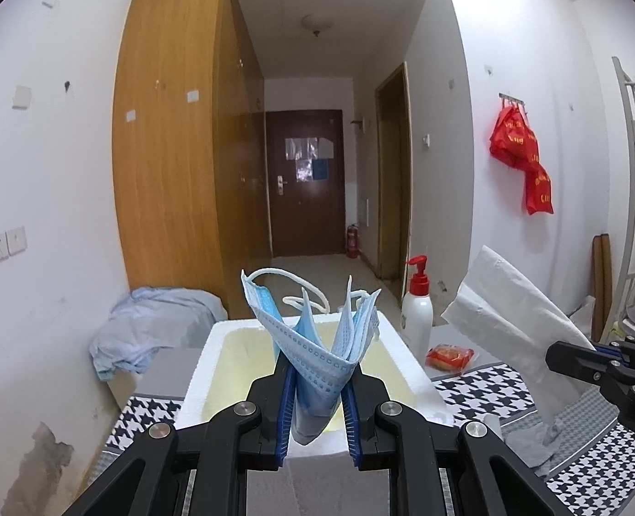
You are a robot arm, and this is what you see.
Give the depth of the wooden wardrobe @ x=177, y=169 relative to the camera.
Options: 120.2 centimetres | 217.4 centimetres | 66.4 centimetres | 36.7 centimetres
120.2 centimetres
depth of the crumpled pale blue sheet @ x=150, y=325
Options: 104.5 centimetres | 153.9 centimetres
104.5 centimetres
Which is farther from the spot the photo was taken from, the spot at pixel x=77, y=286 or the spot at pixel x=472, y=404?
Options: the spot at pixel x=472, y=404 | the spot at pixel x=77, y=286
the spot at pixel x=77, y=286
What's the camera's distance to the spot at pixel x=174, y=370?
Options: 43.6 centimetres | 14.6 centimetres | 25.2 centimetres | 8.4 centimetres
43.6 centimetres
